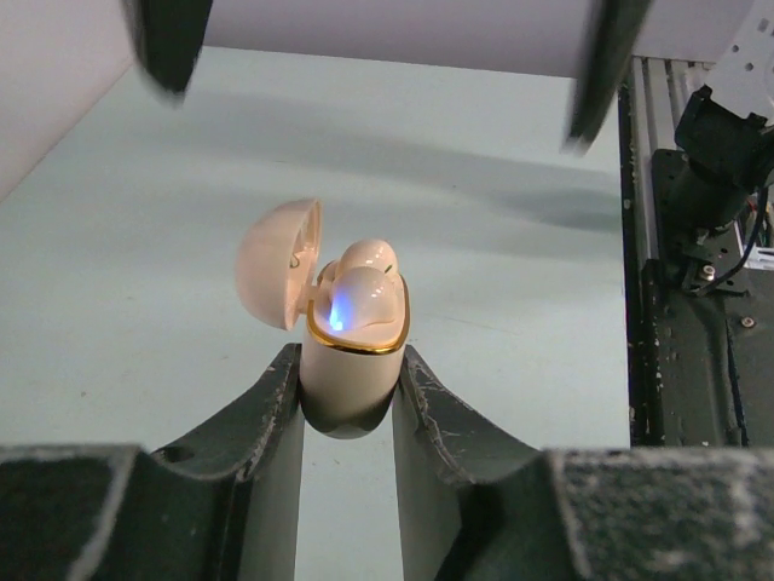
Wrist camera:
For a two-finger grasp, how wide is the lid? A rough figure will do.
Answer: 0.02 m
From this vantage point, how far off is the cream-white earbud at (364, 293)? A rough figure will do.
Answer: 0.11 m
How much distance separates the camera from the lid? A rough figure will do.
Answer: 0.11 m
